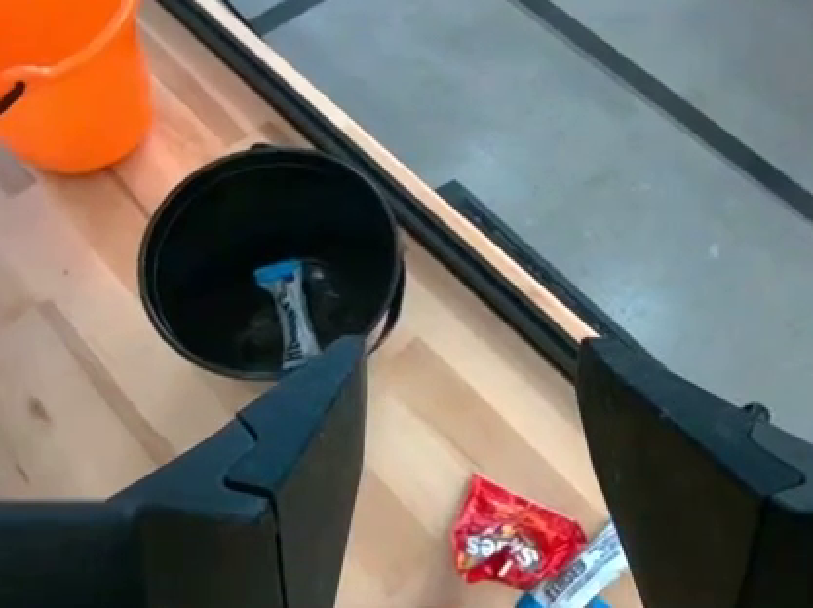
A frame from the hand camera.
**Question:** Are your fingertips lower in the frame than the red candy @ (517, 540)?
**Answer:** no

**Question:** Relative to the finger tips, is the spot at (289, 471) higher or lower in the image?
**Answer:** lower

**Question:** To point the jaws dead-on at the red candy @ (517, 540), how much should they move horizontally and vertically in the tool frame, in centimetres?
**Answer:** 4.3 centimetres to the right, 24.0 centimetres down

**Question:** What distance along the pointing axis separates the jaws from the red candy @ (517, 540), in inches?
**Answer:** approx. 8.2 inches

